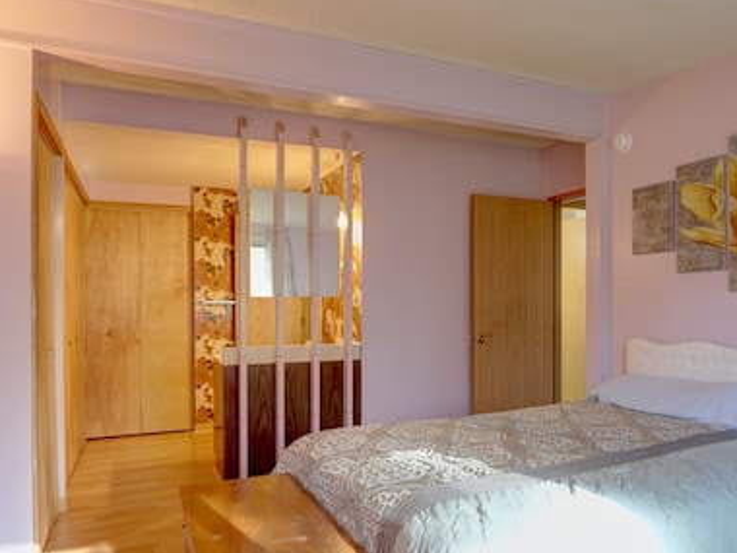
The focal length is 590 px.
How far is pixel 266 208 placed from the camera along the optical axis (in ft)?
13.6

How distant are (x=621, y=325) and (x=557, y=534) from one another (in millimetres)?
2577

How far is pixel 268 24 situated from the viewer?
3.03 meters

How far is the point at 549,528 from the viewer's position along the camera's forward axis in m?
1.45

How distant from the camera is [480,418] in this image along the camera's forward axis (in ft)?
9.20

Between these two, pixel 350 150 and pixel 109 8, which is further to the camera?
pixel 350 150

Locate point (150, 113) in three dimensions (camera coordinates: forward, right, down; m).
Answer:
(4.01, -1.37, -1.04)

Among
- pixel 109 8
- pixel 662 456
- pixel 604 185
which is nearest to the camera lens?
pixel 662 456

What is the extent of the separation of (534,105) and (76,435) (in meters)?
4.09

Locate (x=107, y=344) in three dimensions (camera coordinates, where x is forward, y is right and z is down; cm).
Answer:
(570, -236, 63)

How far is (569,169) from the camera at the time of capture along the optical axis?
186 inches

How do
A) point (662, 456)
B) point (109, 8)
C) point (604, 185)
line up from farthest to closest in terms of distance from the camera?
point (604, 185), point (109, 8), point (662, 456)

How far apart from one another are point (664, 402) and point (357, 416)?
2.16m

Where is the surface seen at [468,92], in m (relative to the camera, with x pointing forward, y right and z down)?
(3.46, 0.60, -1.07)

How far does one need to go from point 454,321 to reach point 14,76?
312cm

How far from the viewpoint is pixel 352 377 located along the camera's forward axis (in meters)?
4.23

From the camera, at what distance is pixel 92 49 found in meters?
2.80

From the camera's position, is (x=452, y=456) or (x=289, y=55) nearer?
(x=452, y=456)

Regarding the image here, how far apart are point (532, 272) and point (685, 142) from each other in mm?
1703

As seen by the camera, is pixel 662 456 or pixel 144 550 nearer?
pixel 662 456

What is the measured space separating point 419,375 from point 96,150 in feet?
9.45

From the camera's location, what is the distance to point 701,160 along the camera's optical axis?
3214mm

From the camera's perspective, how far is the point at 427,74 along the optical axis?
337 centimetres
